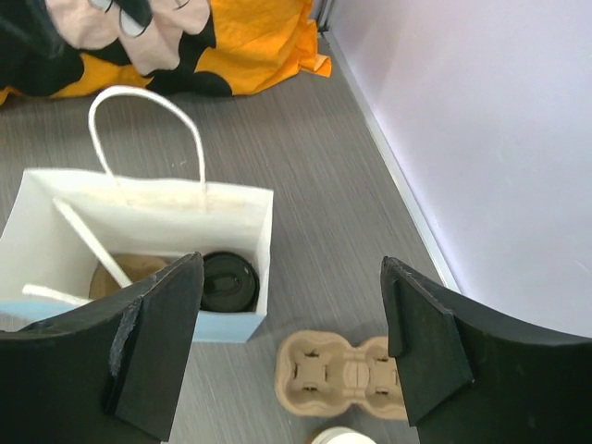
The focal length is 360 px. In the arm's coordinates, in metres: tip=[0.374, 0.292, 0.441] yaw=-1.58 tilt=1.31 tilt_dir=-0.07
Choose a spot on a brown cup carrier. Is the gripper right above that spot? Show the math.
Brown cup carrier: at (326, 375)
Going straight down, the gripper lands at: (229, 351)
Gap right in the image ≈ 0.138 m
Gap up in the image ≈ -0.031 m
Image right, in the arm's axes = (cos(yaw), sin(yaw)) = (cos(-1.58), sin(-1.58)) = (-0.009, -1.000)
Image up, in the arm's axes = (-sin(yaw), cos(yaw)) = (1.000, -0.009)
Move = gap right × image right + gap up × image up = 0.138 × (-0.009, -1.000) + (-0.031) × (1.000, -0.009) = (-0.032, -0.138) m
Target = tip + move = (0.374, 0.292) + (-0.032, -0.138) = (0.342, 0.154) m
Distance to move = √((-0.032)² + (-0.138)²) = 0.142 m
Lined up (within 0.02 m)? 0.142 ≥ 0.02, so no
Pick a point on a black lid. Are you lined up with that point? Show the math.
Black lid: at (231, 281)
Going straight down, the gripper lands at: (229, 351)
Gap right in the image ≈ -0.011 m
Gap up in the image ≈ 0.070 m
Image right, in the arm's axes = (cos(yaw), sin(yaw)) = (cos(-1.58), sin(-1.58)) = (-0.009, -1.000)
Image up, in the arm's axes = (-sin(yaw), cos(yaw)) = (1.000, -0.009)
Move = gap right × image right + gap up × image up = -0.011 × (-0.009, -1.000) + 0.070 × (1.000, -0.009) = (0.070, 0.010) m
Target = tip + move = (0.374, 0.292) + (0.070, 0.010) = (0.444, 0.302) m
Distance to move = √(0.070² + 0.010²) = 0.071 m
Lined up (within 0.02 m)? 0.071 ≥ 0.02, so no
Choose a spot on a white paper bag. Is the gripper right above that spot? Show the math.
White paper bag: at (165, 217)
Going straight down, the gripper lands at: (229, 351)
Gap right in the image ≈ -0.087 m
Gap up in the image ≈ 0.114 m
Image right, in the arm's axes = (cos(yaw), sin(yaw)) = (cos(-1.58), sin(-1.58)) = (-0.009, -1.000)
Image up, in the arm's axes = (-sin(yaw), cos(yaw)) = (1.000, -0.009)
Move = gap right × image right + gap up × image up = -0.087 × (-0.009, -1.000) + 0.114 × (1.000, -0.009) = (0.115, 0.086) m
Target = tip + move = (0.374, 0.292) + (0.115, 0.086) = (0.489, 0.378) m
Distance to move = √(0.115² + 0.086²) = 0.144 m
Lined up (within 0.02 m)? 0.144 ≥ 0.02, so no
